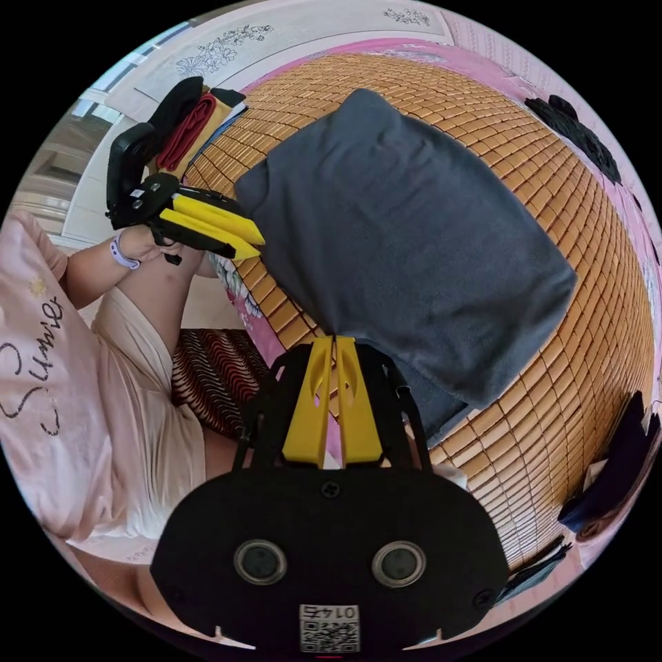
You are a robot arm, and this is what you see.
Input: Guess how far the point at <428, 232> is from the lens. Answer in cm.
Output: roughly 16.9 centimetres
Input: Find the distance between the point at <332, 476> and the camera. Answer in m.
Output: roughly 0.047 metres
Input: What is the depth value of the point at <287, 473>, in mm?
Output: roughly 47 millimetres
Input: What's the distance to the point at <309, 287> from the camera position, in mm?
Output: roughly 194 millimetres
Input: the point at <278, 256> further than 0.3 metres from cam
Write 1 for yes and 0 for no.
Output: 0
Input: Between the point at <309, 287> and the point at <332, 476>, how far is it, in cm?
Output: roughly 17.4 centimetres
